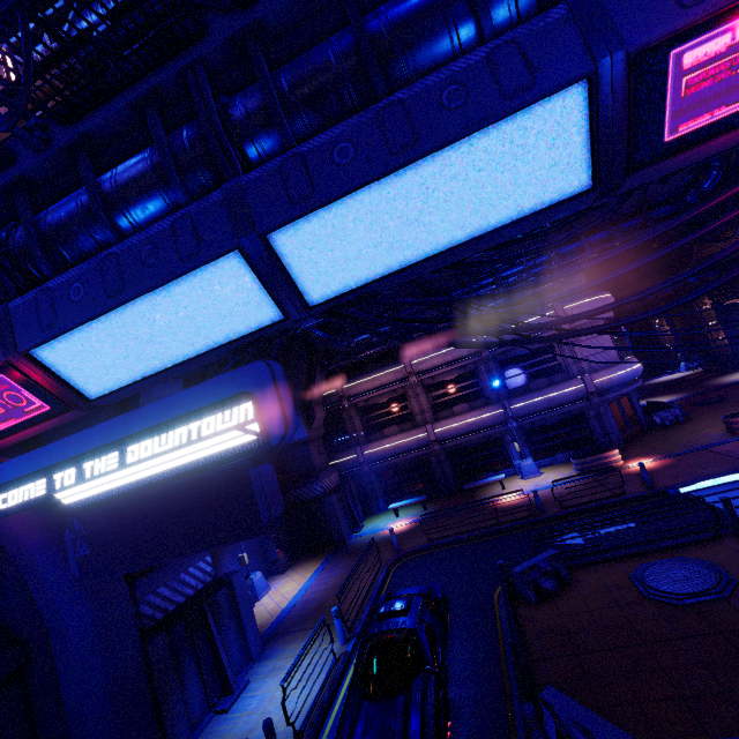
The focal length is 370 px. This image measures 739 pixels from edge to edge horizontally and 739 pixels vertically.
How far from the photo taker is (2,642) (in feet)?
28.2

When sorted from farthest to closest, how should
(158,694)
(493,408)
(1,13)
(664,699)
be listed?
1. (493,408)
2. (158,694)
3. (664,699)
4. (1,13)

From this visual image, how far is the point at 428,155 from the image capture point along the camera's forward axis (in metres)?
4.80

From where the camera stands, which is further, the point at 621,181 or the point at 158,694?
the point at 158,694

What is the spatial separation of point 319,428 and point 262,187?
2037cm

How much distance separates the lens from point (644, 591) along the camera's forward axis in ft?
30.6

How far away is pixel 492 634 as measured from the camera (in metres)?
9.98

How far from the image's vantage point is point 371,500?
84.3ft

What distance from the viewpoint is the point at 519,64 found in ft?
14.9

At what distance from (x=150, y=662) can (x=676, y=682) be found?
11.3 meters

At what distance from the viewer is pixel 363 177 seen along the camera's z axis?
5.00 metres

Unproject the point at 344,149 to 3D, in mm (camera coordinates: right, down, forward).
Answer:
(-342, -3028, 5086)

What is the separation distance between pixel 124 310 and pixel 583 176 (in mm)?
7342

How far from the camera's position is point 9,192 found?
6695mm

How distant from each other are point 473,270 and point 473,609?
1287cm

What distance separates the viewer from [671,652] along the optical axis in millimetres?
7434

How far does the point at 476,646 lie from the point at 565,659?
2382 mm

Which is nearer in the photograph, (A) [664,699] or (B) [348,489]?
(A) [664,699]

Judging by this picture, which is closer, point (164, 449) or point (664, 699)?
point (164, 449)

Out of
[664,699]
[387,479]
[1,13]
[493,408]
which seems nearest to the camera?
[1,13]

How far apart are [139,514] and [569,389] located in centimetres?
2313

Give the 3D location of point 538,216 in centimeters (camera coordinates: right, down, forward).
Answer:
(248, -224, 541)

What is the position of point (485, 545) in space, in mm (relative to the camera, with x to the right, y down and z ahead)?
(4853, 7364, 15453)
